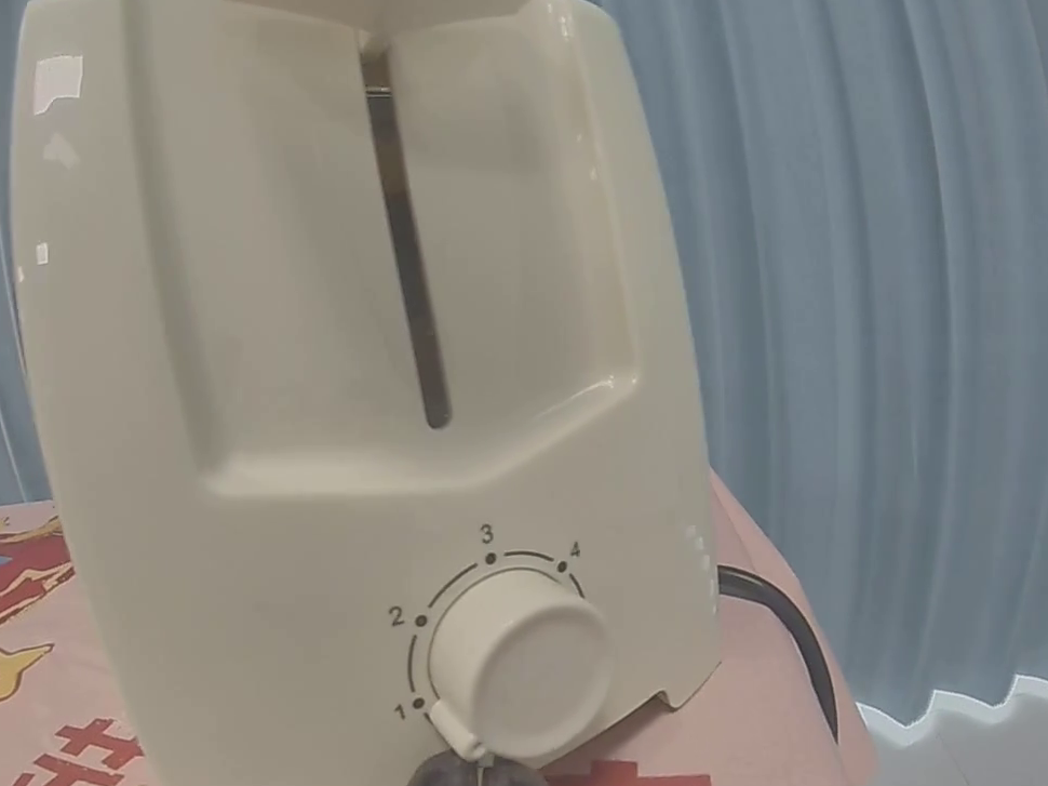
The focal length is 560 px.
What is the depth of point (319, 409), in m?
0.079
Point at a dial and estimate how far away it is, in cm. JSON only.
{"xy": [520, 671], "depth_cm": 8.2}
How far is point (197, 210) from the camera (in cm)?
6.7
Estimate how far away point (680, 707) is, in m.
0.125
